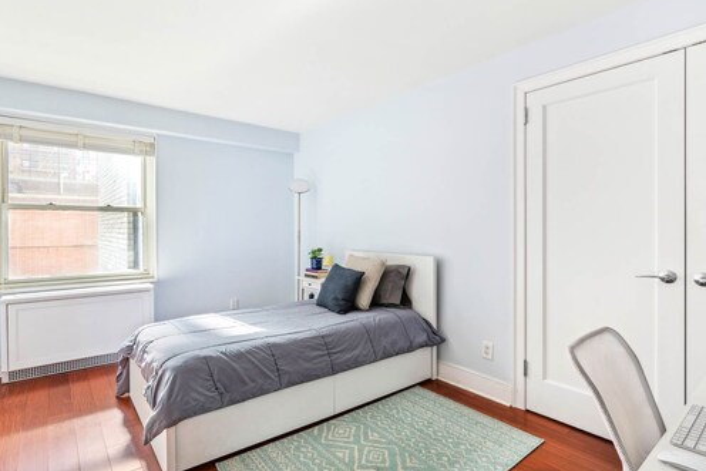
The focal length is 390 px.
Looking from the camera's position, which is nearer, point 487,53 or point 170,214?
point 487,53

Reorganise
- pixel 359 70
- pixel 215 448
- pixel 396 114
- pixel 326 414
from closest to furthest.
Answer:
pixel 215 448, pixel 326 414, pixel 359 70, pixel 396 114

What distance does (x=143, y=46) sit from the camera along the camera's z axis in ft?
7.76

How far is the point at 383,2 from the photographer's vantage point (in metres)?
1.99

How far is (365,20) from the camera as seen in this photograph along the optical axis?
2.16m

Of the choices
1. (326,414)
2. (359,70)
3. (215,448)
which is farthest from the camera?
(359,70)

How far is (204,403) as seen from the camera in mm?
1856

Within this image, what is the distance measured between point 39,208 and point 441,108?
11.4ft

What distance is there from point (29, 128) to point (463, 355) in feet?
12.9

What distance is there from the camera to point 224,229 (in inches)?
164

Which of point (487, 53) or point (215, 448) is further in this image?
point (487, 53)

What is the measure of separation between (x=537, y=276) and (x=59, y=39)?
3.32 m

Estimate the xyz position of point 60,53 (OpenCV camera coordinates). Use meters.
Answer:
(-1.95, -1.21, 2.42)

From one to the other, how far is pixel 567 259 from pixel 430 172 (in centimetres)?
116

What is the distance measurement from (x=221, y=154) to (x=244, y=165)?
0.29 metres

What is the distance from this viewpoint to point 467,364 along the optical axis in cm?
290

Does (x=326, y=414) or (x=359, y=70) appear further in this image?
(x=359, y=70)

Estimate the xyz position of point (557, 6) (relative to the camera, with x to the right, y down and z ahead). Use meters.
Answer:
(1.08, -1.22, 2.11)

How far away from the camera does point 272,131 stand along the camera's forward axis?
436cm

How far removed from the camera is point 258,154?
174 inches

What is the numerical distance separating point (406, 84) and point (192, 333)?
2.46m

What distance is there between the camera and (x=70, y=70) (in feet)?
8.83

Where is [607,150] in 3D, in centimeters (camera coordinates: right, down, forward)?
(141, -48, 225)
